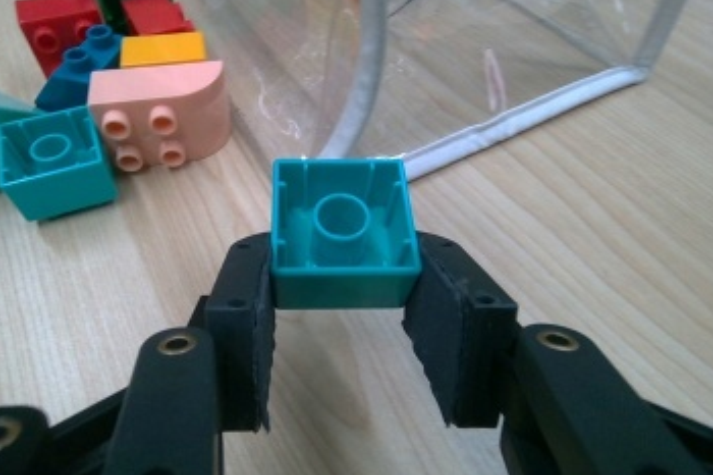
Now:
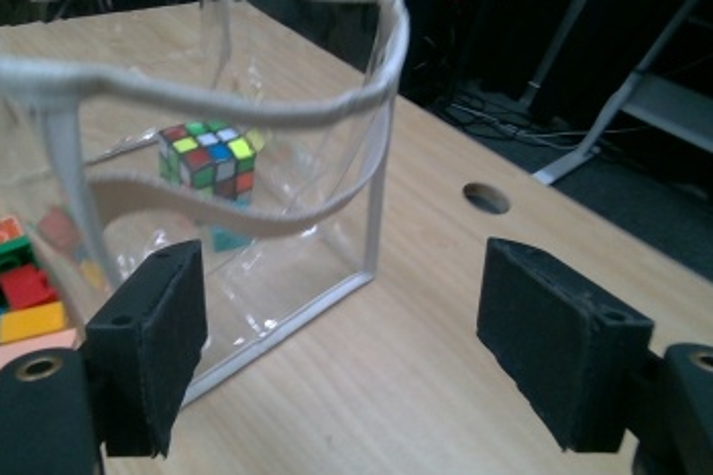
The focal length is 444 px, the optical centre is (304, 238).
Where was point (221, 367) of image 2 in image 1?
[418, 156]
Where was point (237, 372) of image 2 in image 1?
[444, 167]
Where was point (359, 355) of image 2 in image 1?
[637, 171]
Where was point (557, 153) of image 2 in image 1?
out of view
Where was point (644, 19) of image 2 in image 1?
out of view
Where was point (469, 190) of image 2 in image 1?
out of view
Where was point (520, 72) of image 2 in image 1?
out of view
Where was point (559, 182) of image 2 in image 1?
out of view
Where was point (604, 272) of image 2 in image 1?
out of view
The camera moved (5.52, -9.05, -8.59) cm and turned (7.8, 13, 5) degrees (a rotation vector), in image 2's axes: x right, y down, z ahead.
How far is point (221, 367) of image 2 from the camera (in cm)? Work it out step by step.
Same point in image 1: (418, 156)
Lens distortion: small
Corrected for the turn = (418, 156) rotated by (-7.8, -13, -5) degrees = (309, 214)
Disparity in y = 214 - 367 = -153 px
Pixels from centre = 214 - 238 = -24 px
Depth = (focal length × move down - pixels from centre × move ahead) / disparity = (444 × (-9.05) - (-24) × (-8.59)) / (-153) = (-4018.2 - 206.16) / (-153) = -4224.36 / (-153) = 27.6 cm
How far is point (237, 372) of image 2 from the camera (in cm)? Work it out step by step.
Same point in image 1: (444, 167)
Lens distortion: small
Corrected for the turn = (444, 167) rotated by (-7.8, -13, -5) degrees = (334, 223)
Disparity in y = 223 - 372 = -149 px
Pixels from centre = 223 - 238 = -15 px
Depth = (focal length × move down - pixels from centre × move ahead) / disparity = (444 × (-9.05) - (-15) × (-8.59)) / (-149) = (-4018.2 - 128.85) / (-149) = -4147.05 / (-149) = 27.8 cm
